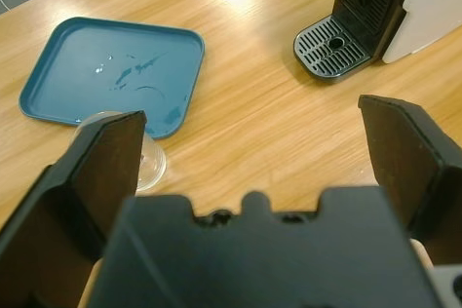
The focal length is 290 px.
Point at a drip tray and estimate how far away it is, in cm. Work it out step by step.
Location: (327, 51)
Edges: (307, 28), (349, 74)
Apparent size = sqrt((349 - 307)^2 + (74 - 28)^2) = 62 px
Actual size ≈ 8.4 cm
Distance = focal length * actual size / apparent size = 290 * 8.4 / 62 = 39.3 cm
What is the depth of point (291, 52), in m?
0.40
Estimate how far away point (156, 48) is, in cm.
42.1
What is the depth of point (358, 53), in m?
0.37
